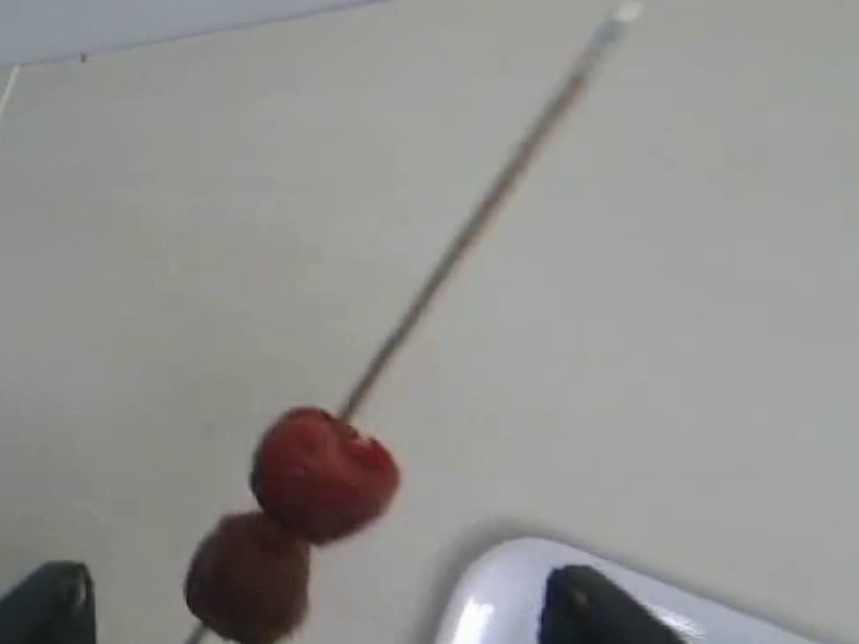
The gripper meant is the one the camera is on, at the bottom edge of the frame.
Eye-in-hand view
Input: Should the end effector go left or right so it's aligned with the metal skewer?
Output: right
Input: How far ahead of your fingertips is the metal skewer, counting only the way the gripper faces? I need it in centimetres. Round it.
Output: roughly 28 cm
